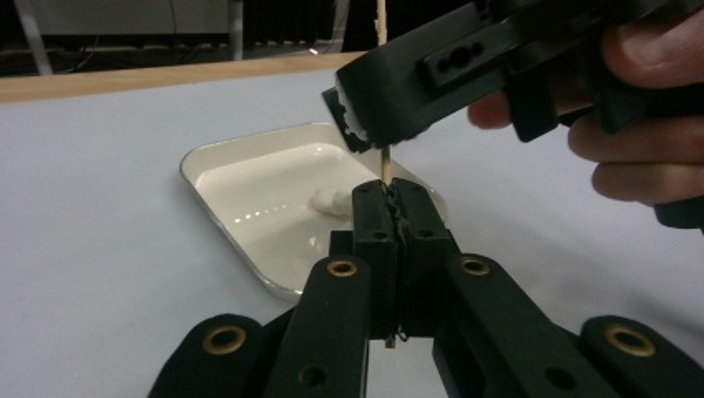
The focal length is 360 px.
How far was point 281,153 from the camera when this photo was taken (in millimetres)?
306

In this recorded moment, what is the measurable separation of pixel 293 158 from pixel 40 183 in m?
0.169

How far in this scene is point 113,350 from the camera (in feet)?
0.526

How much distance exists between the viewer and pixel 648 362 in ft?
0.168

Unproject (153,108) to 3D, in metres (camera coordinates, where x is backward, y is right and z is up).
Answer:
(-0.325, -0.180, 0.082)

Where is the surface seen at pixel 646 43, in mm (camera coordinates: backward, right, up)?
(-101, 83, 44)

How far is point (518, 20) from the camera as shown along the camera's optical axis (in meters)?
0.092

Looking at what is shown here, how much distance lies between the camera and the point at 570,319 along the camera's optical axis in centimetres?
22.8

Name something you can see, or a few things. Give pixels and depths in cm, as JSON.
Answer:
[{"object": "tray", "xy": [249, 178], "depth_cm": 27.2}]

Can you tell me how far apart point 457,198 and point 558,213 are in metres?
0.098

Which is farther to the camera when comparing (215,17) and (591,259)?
(215,17)

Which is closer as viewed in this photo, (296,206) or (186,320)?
(186,320)

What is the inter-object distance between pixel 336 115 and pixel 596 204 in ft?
1.073

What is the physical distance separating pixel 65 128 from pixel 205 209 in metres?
0.155

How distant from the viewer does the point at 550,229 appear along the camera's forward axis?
0.299 m

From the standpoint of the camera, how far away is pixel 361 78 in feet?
0.307

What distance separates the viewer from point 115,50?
1739 millimetres

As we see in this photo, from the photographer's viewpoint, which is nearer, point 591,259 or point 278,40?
point 591,259
